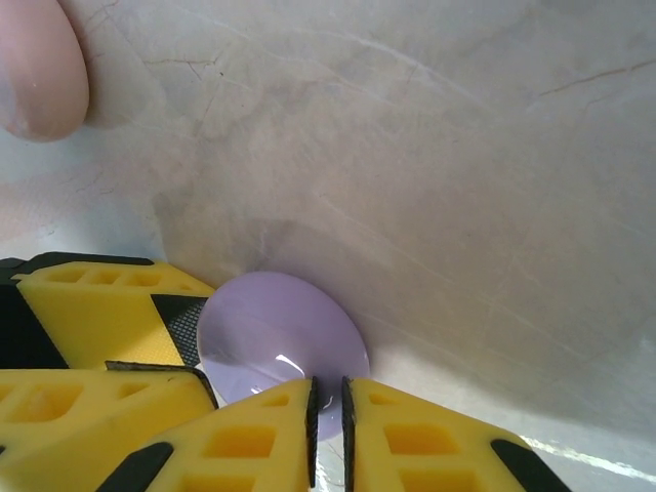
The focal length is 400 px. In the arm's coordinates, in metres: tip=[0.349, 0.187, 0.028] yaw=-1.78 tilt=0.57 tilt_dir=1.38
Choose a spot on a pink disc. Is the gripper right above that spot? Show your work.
Pink disc: pixel (36, 62)
Going straight down, the gripper lands at: (333, 394)
Offset right in the picture ≈ -0.090 m
Offset up in the picture ≈ 0.071 m
Picture right, in the arm's axes = (cos(yaw), sin(yaw)) = (cos(-1.78), sin(-1.78)) = (-0.208, -0.978)
Picture up, in the arm's axes = (-sin(yaw), cos(yaw)) = (0.978, -0.208)
Move = offset right × picture right + offset up × picture up = -0.090 × (-0.208, -0.978) + 0.071 × (0.978, -0.208) = (0.088, 0.073) m
Target = tip + move = (0.349, 0.187) + (0.088, 0.073) = (0.437, 0.260) m
Length of the move = √(0.088² + 0.073²) = 0.114 m
Lined up (within 0.02 m)? 0.114 ≥ 0.02, so no
